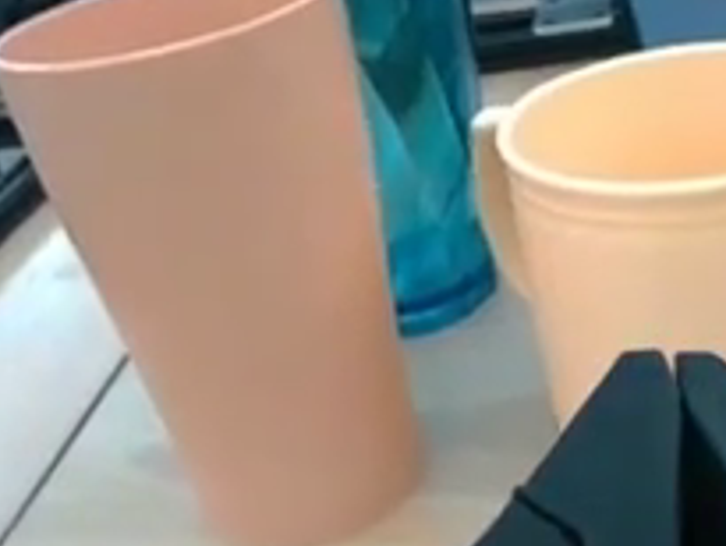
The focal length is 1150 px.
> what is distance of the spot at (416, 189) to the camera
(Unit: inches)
I'd estimate 14 in.
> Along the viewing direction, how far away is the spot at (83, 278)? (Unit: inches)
It's 23 in away.
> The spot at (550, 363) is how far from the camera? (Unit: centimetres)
It's 26 cm away.
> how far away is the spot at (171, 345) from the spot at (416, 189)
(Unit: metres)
Roughly 0.11 m.
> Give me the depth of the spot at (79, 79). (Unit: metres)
The camera is 0.23 m from the spot at (79, 79).
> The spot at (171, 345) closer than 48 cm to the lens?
yes
